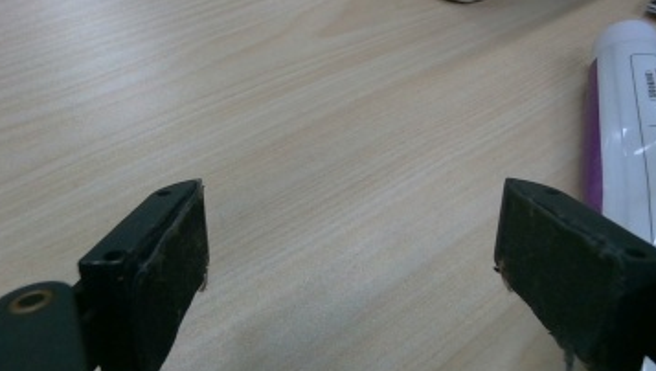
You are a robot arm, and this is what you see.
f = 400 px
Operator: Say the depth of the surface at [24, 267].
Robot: 128 millimetres, roughly.
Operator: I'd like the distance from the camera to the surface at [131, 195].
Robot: Maybe 147 millimetres.
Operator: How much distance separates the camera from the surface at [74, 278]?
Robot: Looks like 126 millimetres.
